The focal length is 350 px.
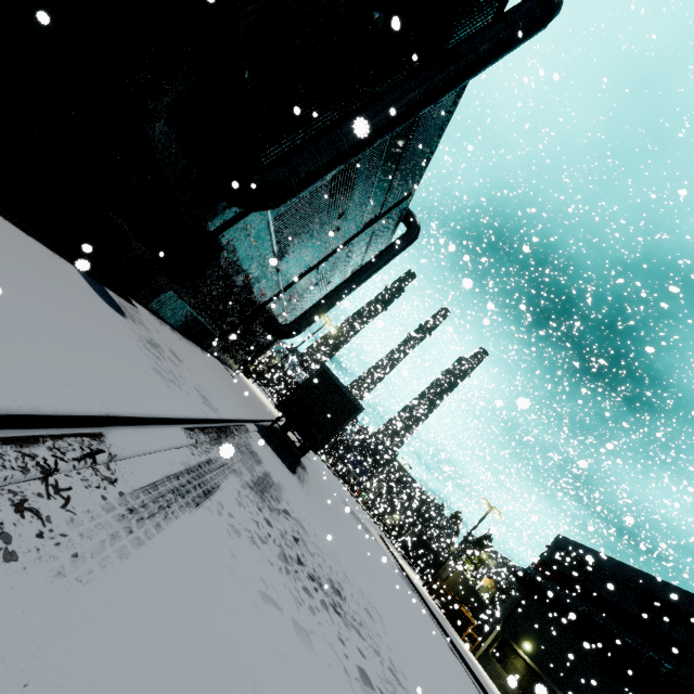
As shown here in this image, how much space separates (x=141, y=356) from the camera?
20.7ft

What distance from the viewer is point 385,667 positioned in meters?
6.33

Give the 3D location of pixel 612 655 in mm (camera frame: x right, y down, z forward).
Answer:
(14278, 16614, 18688)

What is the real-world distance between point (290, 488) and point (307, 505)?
1030 mm

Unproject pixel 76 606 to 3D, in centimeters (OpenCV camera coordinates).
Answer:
(-161, 154, 206)

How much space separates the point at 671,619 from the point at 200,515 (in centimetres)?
2624

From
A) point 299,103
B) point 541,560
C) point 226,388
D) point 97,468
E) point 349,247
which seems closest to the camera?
point 97,468

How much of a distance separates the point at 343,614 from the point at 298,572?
55.0 inches

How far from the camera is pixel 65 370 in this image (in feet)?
11.3

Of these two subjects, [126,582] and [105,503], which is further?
[105,503]

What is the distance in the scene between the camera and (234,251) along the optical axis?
1220 cm

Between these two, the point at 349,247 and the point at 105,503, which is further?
the point at 349,247

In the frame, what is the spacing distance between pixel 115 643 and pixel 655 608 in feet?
91.5

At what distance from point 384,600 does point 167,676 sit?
1117 cm

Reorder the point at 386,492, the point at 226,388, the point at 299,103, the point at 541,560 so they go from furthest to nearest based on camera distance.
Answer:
the point at 386,492 → the point at 541,560 → the point at 226,388 → the point at 299,103

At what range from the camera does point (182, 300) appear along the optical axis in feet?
40.8

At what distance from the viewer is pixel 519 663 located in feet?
72.1

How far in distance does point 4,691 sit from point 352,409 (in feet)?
45.1

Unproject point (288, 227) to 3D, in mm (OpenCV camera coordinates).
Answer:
(-2274, -4697, 13602)

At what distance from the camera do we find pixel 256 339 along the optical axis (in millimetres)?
22969

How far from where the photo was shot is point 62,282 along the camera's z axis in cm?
542

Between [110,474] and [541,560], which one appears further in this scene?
[541,560]

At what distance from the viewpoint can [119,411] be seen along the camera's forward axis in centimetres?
375
